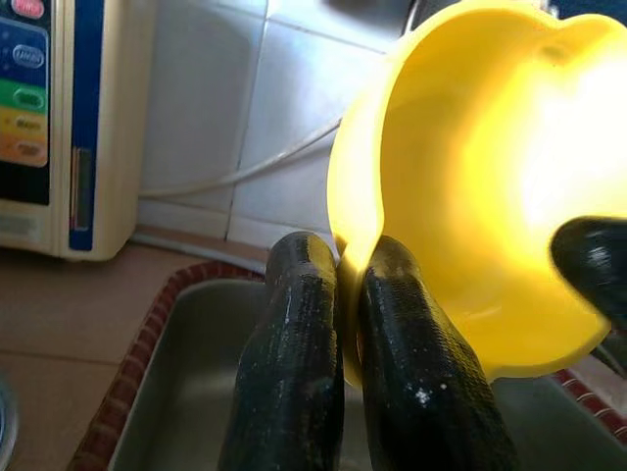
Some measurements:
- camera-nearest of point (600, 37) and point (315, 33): point (600, 37)
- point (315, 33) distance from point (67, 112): 293 mm
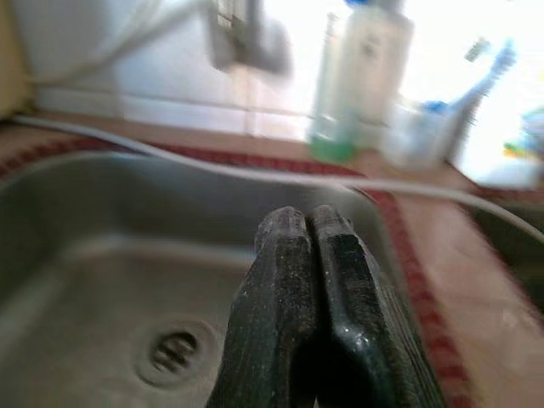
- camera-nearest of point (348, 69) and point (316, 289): point (316, 289)
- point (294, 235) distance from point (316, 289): 14 mm
